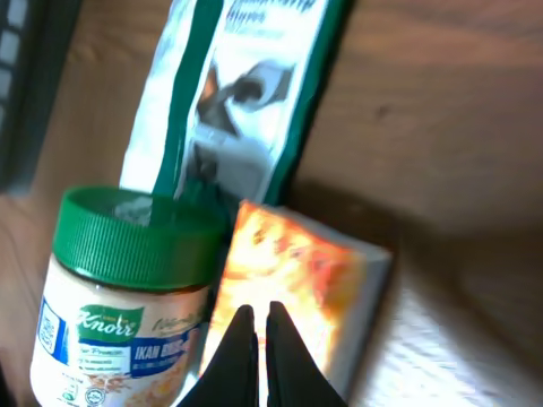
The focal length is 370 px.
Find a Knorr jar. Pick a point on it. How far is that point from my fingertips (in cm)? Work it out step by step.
Where the fingertips would meet: pixel (253, 336), depth ≈ 9.5 cm
Knorr jar: pixel (130, 271), depth ≈ 12.8 cm
Forward = object depth - fingertip depth = 12.8 - 9.5 = 3.3 cm
Right of the fingertips ≈ -4.3 cm
Down from the fingertips ≈ -1.0 cm
Total distance = sqrt(forward^2 + right^2 + down^2) = sqrt(3.3^2 + (-4.3)^2 + (-1.0)^2) = 5.5 cm
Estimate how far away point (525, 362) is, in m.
0.095
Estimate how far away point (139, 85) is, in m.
0.264
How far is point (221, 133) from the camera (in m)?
0.170
